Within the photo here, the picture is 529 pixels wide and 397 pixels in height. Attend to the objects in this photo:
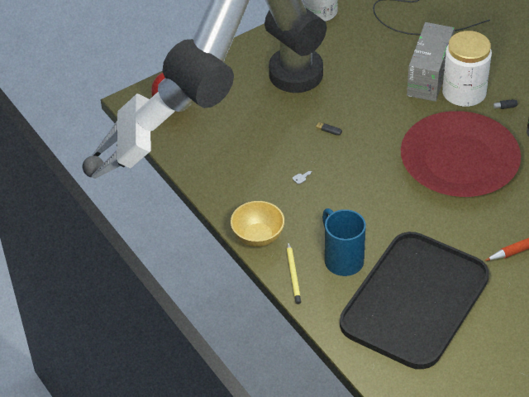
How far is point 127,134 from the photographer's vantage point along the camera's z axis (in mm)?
2361

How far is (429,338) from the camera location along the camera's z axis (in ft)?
7.47

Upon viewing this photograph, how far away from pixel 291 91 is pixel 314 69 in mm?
64

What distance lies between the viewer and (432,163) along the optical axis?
8.354 ft

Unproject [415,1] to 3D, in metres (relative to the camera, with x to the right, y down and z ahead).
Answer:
(0.318, -0.416, 2.866)

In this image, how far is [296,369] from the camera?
10.267 feet

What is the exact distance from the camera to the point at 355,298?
7.633 ft

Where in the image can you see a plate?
(460, 154)

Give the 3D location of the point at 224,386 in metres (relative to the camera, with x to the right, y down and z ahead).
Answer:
(-0.056, 0.262, 1.894)

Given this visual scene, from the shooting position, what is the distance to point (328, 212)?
7.761ft

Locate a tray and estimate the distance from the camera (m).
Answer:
[414,299], 2.332 m

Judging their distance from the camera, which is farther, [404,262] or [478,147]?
[478,147]

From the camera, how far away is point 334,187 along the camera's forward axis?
2517mm

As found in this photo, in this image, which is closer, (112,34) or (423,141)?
(423,141)

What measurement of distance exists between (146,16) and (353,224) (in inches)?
70.39

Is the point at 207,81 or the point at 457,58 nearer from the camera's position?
the point at 207,81

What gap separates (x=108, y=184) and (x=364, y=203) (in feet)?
3.95

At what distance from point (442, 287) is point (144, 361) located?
1.749ft

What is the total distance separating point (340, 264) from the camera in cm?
235.2
